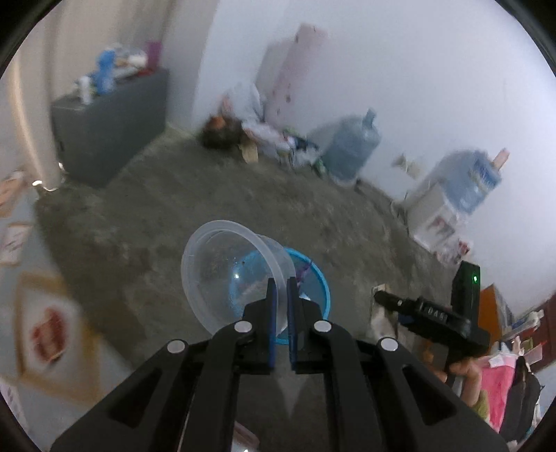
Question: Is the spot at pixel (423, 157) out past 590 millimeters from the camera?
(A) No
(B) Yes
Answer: B

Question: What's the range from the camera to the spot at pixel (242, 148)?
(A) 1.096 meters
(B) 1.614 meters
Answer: A

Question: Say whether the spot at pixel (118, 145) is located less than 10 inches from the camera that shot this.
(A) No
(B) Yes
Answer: A

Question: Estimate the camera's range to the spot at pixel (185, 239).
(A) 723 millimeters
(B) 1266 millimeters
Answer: A

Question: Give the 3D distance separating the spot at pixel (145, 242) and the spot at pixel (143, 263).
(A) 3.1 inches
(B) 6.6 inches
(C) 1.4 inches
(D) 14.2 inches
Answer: A

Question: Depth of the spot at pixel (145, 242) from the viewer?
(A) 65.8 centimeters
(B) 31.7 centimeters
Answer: A

